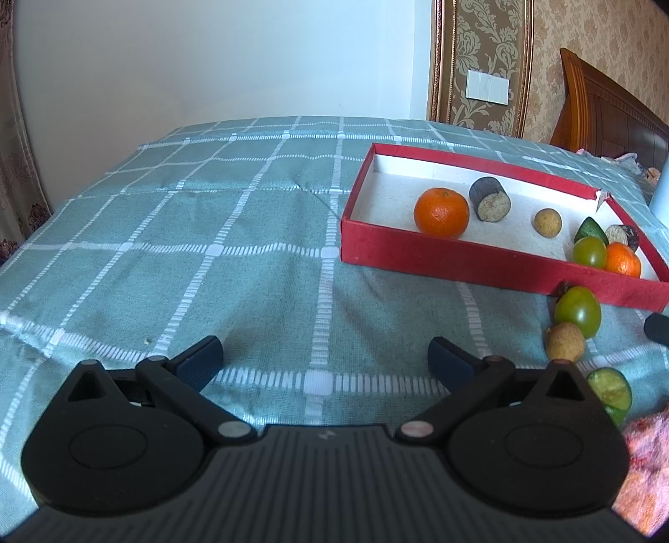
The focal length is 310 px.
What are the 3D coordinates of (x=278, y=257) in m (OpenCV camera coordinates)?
(-0.034, -0.005, 0.220)

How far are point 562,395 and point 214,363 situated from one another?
138mm

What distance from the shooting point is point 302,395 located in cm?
13.5

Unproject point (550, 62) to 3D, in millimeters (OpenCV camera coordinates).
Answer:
(843, -764, 752)

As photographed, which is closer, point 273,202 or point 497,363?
point 497,363

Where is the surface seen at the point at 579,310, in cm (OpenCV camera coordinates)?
(15.2, 2.8, 14.0)

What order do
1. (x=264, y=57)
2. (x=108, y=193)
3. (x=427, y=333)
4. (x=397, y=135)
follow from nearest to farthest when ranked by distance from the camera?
(x=427, y=333) → (x=108, y=193) → (x=397, y=135) → (x=264, y=57)

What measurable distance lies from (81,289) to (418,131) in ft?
1.827

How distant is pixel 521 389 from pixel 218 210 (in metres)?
0.274

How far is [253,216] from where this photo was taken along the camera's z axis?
0.268 m

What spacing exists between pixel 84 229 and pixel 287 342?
0.895 feet

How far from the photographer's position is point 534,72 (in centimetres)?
77.8

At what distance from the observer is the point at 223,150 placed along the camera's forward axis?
434 mm

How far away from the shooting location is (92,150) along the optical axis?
0.687 metres

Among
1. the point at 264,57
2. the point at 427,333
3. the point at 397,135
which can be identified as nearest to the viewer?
the point at 427,333

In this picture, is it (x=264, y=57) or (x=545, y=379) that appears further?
(x=264, y=57)

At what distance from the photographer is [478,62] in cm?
69.8

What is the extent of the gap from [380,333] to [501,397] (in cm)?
9.2

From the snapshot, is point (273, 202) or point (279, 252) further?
point (273, 202)

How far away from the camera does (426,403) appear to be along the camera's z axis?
0.429ft

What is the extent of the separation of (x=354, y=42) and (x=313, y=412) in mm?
886

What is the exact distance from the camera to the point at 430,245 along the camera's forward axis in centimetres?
18.4

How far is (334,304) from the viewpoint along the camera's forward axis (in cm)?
18.4
